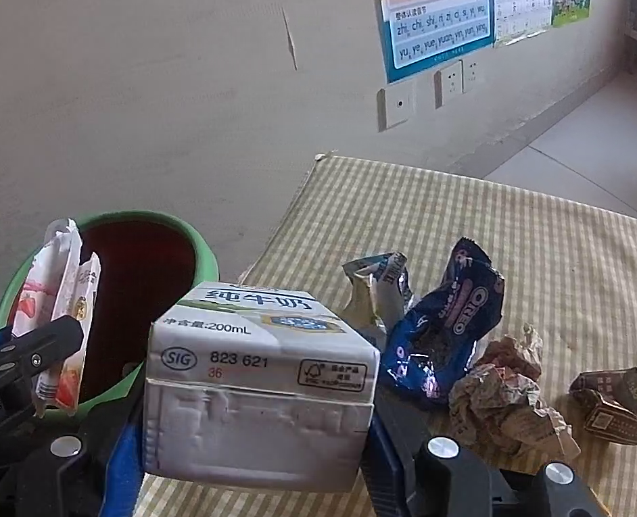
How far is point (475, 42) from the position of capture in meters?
0.828

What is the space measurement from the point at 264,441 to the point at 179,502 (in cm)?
20.7

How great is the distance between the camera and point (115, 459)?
0.065 metres

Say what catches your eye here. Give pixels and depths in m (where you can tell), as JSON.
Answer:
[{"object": "checked yellow tablecloth", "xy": [589, 242], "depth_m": 0.342}, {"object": "brown wrapper", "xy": [612, 405]}, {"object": "torn white-and-blue pack", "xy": [376, 286], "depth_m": 0.292}, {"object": "white milk carton", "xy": [261, 384], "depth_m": 0.084}, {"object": "paper ball", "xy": [508, 405], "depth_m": 0.202}]

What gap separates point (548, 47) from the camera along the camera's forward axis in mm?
1047

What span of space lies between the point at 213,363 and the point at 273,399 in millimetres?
15

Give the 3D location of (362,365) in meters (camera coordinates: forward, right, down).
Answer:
(0.088, 0.010, 0.023)

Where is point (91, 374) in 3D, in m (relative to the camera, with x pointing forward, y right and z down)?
(0.467, -0.291, 0.153)

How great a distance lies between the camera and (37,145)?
0.425 meters

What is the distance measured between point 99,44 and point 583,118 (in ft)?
5.359

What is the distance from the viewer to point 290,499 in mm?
230

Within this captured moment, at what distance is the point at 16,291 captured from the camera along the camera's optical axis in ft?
1.161

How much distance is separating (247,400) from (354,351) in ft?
0.082

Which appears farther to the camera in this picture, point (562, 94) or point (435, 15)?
point (562, 94)

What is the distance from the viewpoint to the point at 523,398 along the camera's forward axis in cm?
19.5

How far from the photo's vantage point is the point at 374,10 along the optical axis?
628mm

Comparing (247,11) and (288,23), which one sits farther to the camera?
(288,23)

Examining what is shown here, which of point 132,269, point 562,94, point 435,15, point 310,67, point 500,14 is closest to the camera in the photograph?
point 132,269
